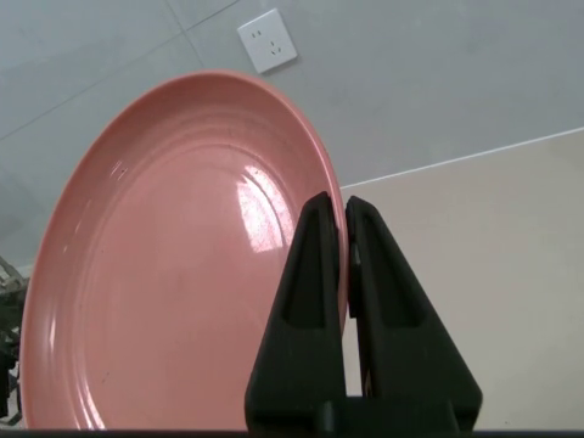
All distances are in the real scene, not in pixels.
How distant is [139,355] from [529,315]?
338 millimetres

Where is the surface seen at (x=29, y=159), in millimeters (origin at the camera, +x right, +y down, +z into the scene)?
(-625, -141, 973)

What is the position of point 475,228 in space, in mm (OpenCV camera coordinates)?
(232, 12, 490)

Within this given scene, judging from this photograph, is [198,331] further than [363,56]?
No

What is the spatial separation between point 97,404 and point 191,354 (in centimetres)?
4.8

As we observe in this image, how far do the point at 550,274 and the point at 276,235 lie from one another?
1.165 ft

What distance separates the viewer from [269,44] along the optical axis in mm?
629

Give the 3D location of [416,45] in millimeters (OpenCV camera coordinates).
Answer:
(184, -255, 573)

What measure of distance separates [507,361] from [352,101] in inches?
18.39

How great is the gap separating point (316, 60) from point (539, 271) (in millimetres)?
443

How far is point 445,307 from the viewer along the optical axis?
407 millimetres

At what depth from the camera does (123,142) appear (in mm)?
180

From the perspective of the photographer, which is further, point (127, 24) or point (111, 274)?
point (127, 24)

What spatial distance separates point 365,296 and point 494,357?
0.316 meters

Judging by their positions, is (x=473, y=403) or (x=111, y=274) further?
(x=111, y=274)

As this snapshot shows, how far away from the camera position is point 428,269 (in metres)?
0.467

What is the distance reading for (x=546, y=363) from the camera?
308 mm

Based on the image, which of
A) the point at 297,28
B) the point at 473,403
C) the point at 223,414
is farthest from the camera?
the point at 297,28

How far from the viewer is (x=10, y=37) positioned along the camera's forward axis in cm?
75.4

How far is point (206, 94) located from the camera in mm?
160

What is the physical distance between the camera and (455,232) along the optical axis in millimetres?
500

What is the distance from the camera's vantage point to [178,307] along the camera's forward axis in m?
0.160

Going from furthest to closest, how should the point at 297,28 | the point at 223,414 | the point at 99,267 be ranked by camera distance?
the point at 297,28 → the point at 99,267 → the point at 223,414
